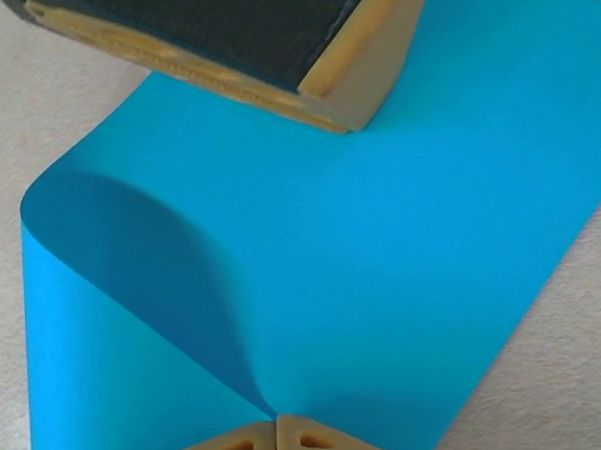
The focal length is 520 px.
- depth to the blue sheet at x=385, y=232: 105 millimeters.
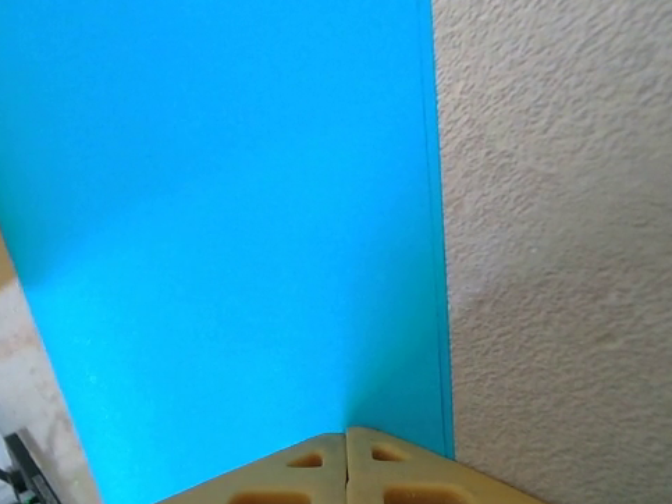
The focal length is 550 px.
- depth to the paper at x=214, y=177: 96 millimeters.
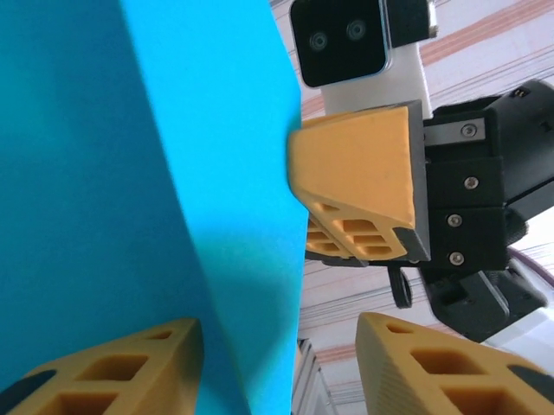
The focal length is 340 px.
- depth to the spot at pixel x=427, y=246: 111 millimeters.
